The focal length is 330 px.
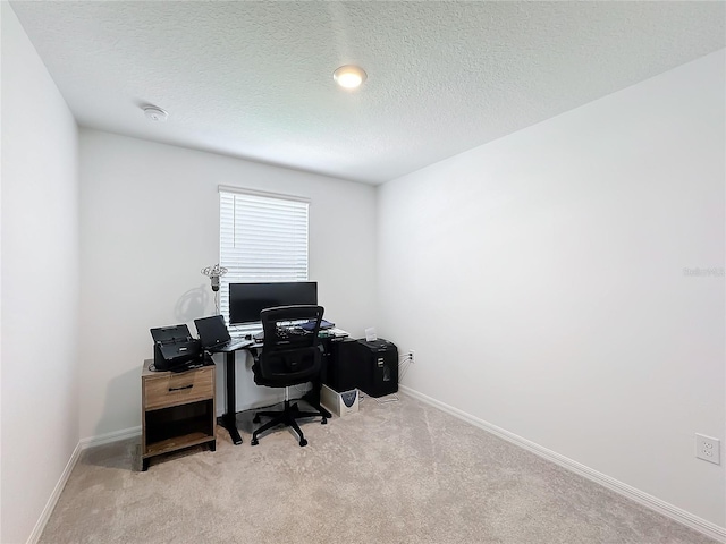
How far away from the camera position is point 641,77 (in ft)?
6.34

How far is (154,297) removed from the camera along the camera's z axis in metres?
2.87

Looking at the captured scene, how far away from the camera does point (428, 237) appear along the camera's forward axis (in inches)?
139

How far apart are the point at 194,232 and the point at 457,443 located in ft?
9.64

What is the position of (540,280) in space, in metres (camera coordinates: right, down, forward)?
(1.36, 0.07, 2.52)

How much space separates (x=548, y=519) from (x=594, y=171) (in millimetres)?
2149

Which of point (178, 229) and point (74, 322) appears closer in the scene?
point (74, 322)

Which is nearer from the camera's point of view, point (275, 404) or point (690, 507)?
point (690, 507)

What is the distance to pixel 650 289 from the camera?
77.0 inches

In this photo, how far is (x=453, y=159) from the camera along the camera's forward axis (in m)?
3.24

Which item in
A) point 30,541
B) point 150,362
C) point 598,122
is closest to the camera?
point 30,541

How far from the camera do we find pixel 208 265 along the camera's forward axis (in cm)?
312

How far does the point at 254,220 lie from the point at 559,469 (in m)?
3.33

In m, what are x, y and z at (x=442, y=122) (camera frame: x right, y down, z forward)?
(0.61, -1.14, 2.52)

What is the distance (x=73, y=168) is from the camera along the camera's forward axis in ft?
7.89

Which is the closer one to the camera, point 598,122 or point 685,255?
point 685,255

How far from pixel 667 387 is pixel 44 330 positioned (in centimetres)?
354

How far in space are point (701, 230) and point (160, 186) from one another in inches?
150

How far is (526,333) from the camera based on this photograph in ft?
8.56

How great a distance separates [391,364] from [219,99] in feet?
9.76

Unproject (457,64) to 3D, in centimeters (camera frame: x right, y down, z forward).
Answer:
(52, -114, 181)

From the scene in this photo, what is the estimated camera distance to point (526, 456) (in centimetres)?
248

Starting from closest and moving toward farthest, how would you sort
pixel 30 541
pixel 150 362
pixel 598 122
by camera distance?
pixel 30 541, pixel 598 122, pixel 150 362
